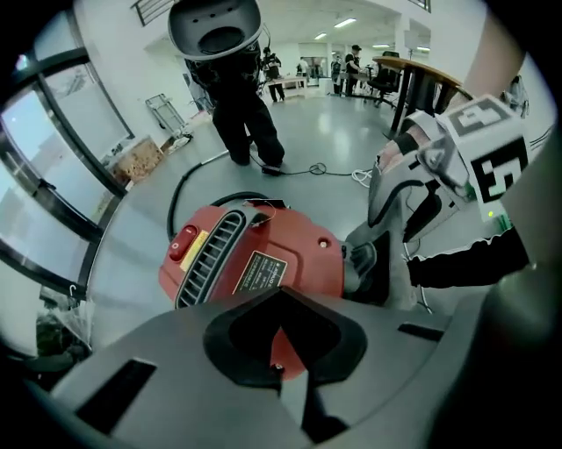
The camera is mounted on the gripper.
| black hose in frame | Y. |
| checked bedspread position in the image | No checked bedspread in view. |
